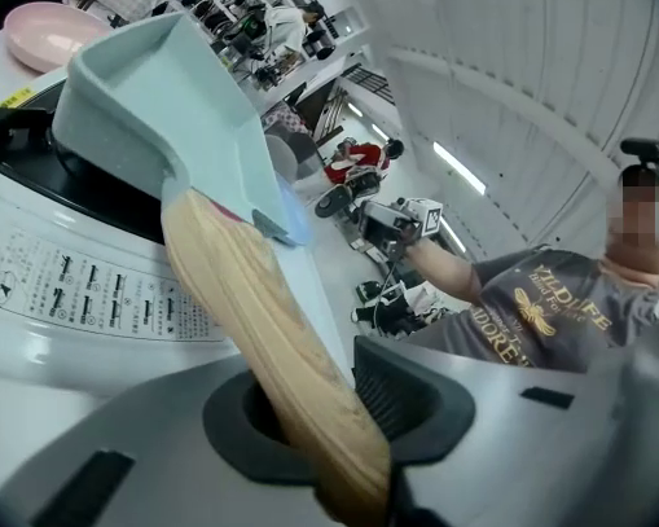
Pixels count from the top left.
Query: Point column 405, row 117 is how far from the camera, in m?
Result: 3.605 m
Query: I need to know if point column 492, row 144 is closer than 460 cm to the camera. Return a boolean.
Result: True
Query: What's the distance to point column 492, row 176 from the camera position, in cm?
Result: 243.2 cm
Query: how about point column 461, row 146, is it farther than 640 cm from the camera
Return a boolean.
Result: False
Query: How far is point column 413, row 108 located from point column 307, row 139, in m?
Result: 2.887 m
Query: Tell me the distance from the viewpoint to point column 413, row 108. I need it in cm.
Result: 327.7 cm
